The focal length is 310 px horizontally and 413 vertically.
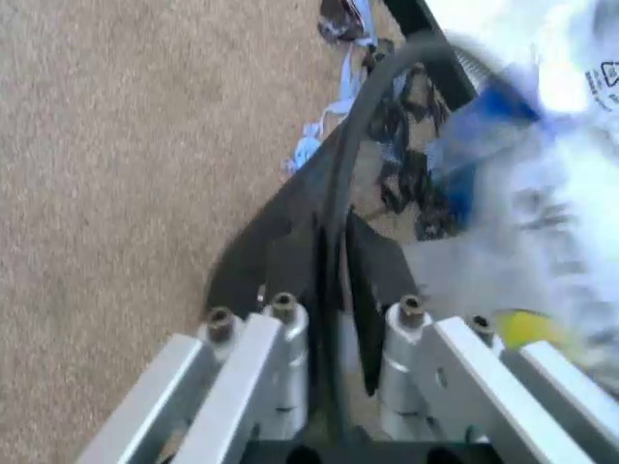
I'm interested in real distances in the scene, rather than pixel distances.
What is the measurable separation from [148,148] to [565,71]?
0.420 m

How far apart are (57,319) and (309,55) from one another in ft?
1.190

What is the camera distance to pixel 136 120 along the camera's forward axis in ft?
1.087

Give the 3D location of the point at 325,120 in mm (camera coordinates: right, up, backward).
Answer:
(24, 117, -426)

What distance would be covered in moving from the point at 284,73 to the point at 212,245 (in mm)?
186

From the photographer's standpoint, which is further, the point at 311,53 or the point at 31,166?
the point at 311,53

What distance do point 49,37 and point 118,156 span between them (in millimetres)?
99

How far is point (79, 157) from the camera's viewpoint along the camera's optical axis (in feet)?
1.018

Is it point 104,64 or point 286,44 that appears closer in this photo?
point 104,64

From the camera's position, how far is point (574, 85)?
296mm

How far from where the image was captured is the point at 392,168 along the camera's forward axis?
0.473m

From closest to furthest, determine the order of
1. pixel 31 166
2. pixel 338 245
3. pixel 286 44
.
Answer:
pixel 338 245
pixel 31 166
pixel 286 44

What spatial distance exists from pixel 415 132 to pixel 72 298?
47.3 centimetres

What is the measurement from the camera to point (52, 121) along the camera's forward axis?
300mm

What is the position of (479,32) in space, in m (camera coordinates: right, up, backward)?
(0.225, 0.200, -0.408)

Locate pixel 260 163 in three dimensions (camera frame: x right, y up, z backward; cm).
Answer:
(-5.8, 6.7, -39.1)

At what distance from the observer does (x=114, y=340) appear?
1.071ft

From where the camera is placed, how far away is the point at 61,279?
30.6 cm

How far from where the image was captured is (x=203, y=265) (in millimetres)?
363

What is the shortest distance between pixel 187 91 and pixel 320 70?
17.4 cm

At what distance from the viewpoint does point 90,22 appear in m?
0.312

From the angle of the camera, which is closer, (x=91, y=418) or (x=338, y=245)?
(x=338, y=245)

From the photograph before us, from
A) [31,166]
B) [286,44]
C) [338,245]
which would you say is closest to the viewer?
[338,245]
